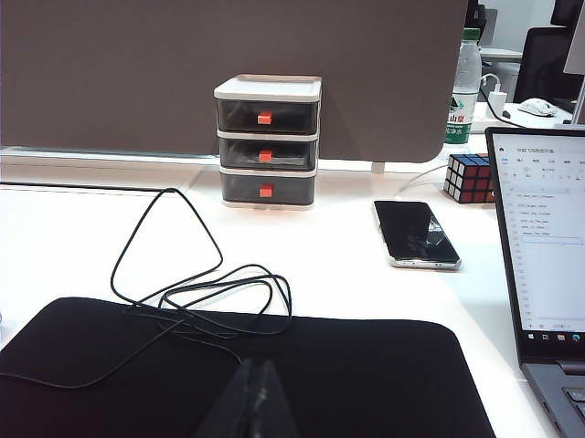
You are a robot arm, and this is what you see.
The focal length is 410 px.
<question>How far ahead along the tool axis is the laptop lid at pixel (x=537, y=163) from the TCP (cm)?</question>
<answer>around 28.9 cm</answer>
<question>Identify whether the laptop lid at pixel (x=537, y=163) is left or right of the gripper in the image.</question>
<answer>right</answer>
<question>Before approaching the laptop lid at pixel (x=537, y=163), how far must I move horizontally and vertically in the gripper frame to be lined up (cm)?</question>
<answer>right: 21.9 cm and down: 7.4 cm</answer>
